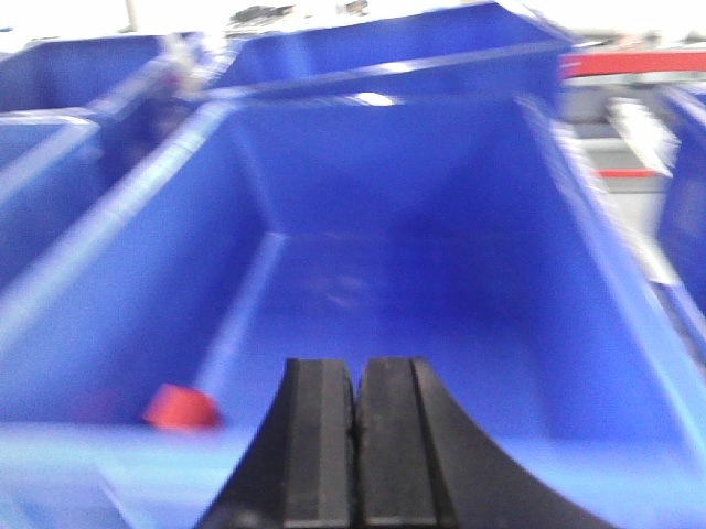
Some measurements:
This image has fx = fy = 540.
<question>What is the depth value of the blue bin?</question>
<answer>66.3 cm</answer>
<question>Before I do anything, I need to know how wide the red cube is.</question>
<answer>3.3 cm</answer>
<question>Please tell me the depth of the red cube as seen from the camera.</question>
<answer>41.9 cm</answer>
